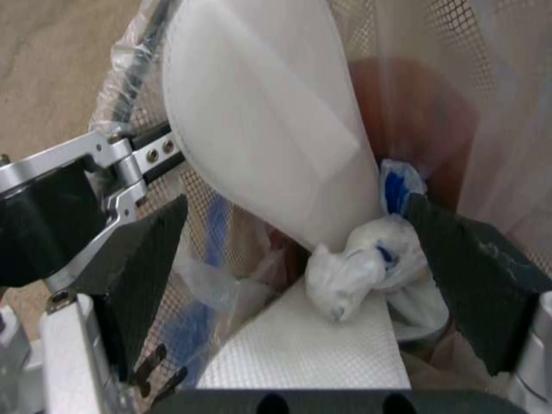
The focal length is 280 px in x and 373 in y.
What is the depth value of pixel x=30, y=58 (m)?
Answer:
1.036
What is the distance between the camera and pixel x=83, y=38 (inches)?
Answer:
39.6
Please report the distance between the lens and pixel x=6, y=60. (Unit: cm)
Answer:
106.9
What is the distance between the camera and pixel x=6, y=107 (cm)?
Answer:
94.9
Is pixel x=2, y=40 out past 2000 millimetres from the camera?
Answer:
nope
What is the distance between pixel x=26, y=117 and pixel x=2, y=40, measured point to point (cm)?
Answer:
47.1
